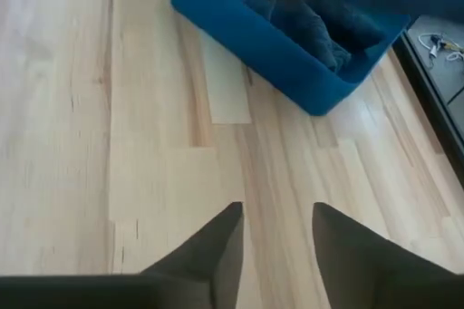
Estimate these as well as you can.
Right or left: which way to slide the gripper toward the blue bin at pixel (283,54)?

Right

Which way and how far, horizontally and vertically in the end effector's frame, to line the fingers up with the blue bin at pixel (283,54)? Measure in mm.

Right by 19 mm / up by 56 mm

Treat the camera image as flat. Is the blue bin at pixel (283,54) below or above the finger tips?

Above

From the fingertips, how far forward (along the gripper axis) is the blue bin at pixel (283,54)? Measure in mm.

216 mm

